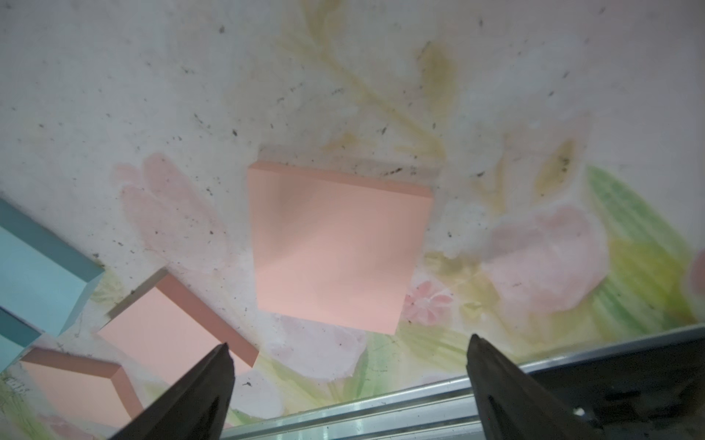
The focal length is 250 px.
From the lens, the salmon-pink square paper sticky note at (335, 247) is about 11.2 cm away.
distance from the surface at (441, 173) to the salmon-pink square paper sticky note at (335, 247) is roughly 5.4 cm
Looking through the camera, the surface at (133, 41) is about 9.4 cm away.
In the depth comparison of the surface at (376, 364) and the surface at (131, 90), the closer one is the surface at (131, 90).
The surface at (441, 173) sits 10.3 cm from the camera.
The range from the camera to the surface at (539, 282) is 12.1 cm.
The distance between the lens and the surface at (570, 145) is 9.3 cm.
